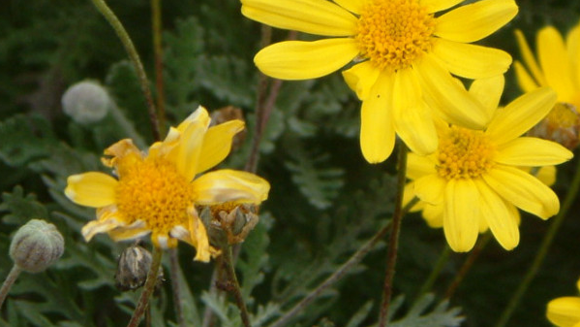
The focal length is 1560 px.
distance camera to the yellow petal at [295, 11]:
273 millimetres
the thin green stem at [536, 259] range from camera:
324 millimetres
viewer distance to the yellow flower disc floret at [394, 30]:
277 millimetres
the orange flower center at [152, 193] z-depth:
253 millimetres
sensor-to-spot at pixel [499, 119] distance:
286 millimetres
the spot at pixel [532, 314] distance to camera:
383 millimetres
